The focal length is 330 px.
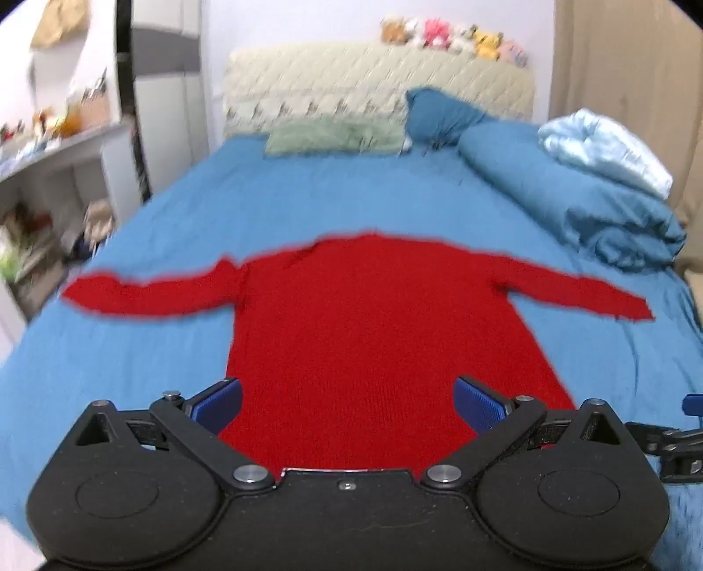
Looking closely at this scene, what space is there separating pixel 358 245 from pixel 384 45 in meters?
1.430

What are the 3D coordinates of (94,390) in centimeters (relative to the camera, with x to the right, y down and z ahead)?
(-35.6, 11.9, 35.1)

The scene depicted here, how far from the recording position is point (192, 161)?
151.5 centimetres

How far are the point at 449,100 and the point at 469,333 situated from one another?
1.427 meters

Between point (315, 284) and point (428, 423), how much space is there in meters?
0.296

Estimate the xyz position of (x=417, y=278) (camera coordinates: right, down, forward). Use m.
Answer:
(0.116, -0.045, 0.532)

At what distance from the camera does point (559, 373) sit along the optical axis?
367 mm

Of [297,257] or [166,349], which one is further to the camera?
[297,257]

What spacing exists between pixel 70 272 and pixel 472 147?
1.625 metres

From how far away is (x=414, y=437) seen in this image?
0.313m

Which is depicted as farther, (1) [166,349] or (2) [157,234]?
(2) [157,234]

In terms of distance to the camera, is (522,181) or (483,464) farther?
(522,181)

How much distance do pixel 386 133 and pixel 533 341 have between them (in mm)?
1162

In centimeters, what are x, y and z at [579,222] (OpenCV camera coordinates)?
(53.5, -19.1, 59.8)

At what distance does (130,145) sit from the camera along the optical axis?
94.4 centimetres

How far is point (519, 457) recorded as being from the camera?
2.43 inches

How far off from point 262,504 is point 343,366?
13.54 inches

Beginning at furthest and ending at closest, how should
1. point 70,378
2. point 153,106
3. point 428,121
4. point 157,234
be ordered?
point 428,121, point 153,106, point 157,234, point 70,378

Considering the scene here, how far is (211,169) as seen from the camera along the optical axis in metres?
1.111

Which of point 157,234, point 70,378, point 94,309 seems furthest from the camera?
point 157,234

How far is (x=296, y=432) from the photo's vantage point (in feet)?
1.072

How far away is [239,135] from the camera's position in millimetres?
1574

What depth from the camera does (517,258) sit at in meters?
0.581
